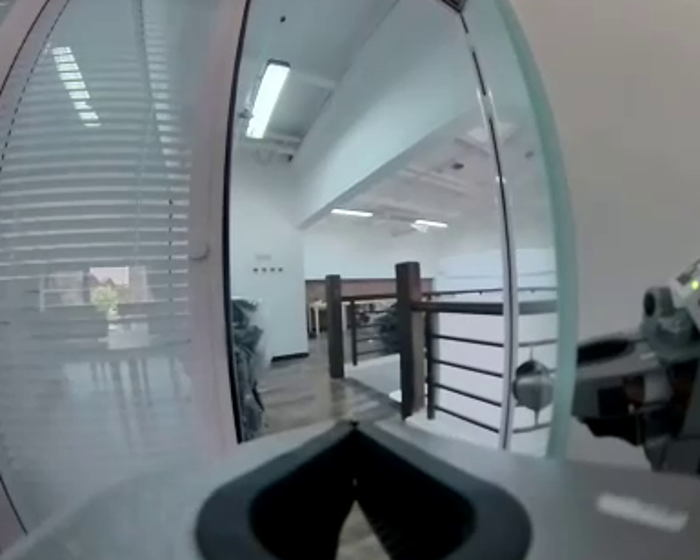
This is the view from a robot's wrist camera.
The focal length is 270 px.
Depth-wise, which is further back, the surface at (97,319) or the surface at (415,333)? Answer in a sentence. It's the surface at (415,333).
Guess how far the surface at (153,100) is from the lens. In cm, please. Tell me briefly. Close to 33 centimeters.
Does the surface at (259,182) appear deeper in the image than the surface at (330,59)? yes
Give the depth of the surface at (302,175) relative to the camera. In cm, please. Tell me briefly. 369 centimeters.
How far apart, point to point, are the surface at (259,182) and the surface at (415,333) (cm)? Tell me briefly. Just about 322 centimeters.
